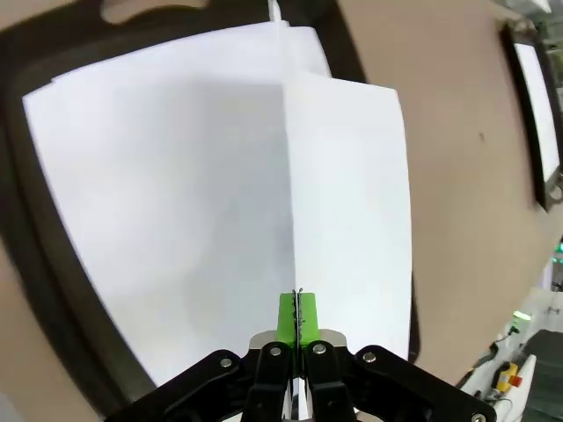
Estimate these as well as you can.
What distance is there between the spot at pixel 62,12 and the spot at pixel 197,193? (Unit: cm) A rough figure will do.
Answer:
Just about 16 centimetres.
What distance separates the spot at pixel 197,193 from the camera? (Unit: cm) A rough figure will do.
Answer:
21 centimetres from the camera.
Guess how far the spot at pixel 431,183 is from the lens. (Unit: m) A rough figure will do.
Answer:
0.32 metres from the camera.
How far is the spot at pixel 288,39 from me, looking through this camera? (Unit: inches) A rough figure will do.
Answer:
Looks like 9 inches.
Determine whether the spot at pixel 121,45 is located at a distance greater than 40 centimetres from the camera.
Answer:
no
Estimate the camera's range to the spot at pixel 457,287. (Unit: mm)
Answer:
Its depth is about 361 millimetres.
